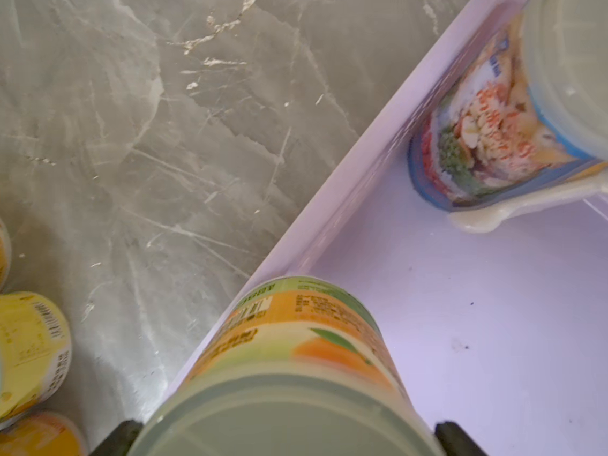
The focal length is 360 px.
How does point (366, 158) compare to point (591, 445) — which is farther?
point (591, 445)

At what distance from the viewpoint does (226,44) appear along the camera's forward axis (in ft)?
0.841

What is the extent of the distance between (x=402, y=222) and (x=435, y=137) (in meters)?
0.067

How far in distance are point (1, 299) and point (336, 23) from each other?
0.908ft

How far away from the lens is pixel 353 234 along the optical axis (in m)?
0.247

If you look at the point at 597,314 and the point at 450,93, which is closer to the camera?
the point at 450,93

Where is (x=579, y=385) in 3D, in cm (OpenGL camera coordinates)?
(17.4, -9.4, -24.0)

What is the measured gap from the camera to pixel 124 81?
25.3 cm

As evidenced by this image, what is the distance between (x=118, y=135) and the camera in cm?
25.0

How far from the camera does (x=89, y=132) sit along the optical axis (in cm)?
25.0

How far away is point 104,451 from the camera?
0.078 meters

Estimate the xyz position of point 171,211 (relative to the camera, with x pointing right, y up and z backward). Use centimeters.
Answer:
(-9.3, 1.0, -24.7)

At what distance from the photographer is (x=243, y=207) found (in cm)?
24.8

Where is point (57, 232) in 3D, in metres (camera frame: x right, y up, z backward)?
(-0.176, -0.003, -0.245)

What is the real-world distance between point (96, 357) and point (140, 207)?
101 millimetres

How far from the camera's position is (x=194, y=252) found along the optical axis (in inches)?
9.64

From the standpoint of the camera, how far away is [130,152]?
250 millimetres

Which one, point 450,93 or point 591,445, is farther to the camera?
point 591,445

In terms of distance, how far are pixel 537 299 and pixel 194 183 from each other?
0.238 meters

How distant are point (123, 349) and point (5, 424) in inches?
2.88

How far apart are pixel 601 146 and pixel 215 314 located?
0.211 metres

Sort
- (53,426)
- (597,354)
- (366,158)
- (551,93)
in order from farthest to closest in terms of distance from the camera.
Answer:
(597,354)
(53,426)
(366,158)
(551,93)

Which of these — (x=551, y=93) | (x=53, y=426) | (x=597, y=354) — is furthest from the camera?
(x=597, y=354)
